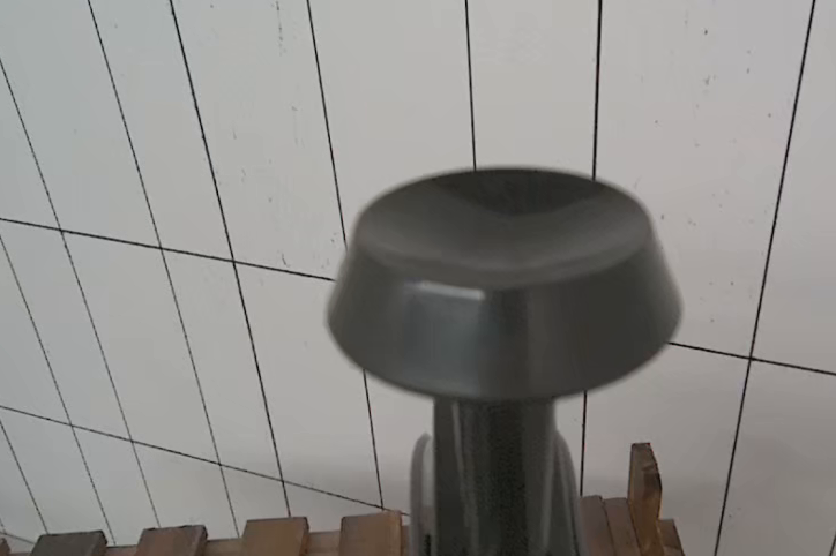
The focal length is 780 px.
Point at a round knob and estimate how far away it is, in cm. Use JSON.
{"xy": [501, 280], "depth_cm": 7.3}
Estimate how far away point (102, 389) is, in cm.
55.8
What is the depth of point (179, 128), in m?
0.412
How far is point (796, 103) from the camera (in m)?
0.299
